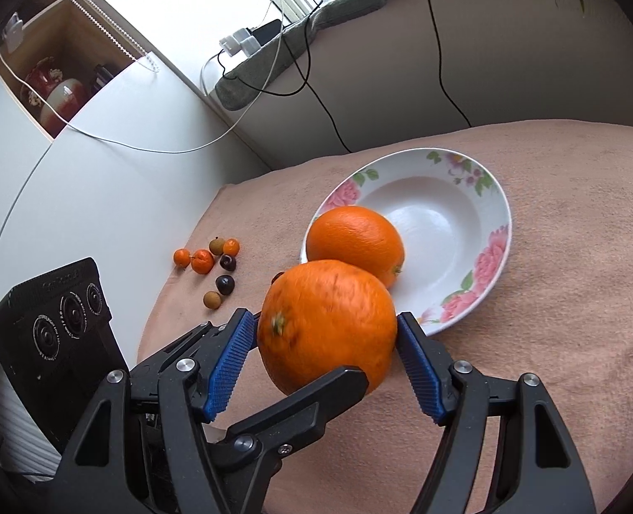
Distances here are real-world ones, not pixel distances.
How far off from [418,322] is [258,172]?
60.6 cm

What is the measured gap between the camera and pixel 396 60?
0.293 meters

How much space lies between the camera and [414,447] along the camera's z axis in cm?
12.3

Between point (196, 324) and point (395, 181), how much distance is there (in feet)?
1.060

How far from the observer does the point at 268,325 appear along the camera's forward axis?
10.6 cm

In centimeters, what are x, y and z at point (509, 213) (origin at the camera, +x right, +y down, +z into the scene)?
(12.8, -2.8, 13.4)

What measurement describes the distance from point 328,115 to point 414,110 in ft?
0.539

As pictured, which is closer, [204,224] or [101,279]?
[101,279]

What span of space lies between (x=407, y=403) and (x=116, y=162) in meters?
0.574

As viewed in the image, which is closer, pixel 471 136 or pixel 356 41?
pixel 471 136

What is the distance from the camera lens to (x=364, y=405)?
159mm

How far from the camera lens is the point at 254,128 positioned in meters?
0.545

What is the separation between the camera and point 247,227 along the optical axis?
0.393m

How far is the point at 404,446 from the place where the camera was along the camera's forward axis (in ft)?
0.415

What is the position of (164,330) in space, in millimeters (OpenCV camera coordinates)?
(-274, 134, 393)

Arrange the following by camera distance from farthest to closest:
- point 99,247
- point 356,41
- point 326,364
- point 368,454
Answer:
point 99,247
point 356,41
point 368,454
point 326,364

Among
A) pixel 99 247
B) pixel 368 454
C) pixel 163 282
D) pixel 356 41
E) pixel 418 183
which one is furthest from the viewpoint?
pixel 163 282

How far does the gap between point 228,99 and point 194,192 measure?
224 millimetres

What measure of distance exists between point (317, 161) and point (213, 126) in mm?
346

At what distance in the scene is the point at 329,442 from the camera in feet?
0.511

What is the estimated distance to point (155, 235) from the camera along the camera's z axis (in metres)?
0.448

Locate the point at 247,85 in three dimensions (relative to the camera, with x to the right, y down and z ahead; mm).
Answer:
(-143, -348, 426)

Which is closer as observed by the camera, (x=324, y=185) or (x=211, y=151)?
(x=324, y=185)
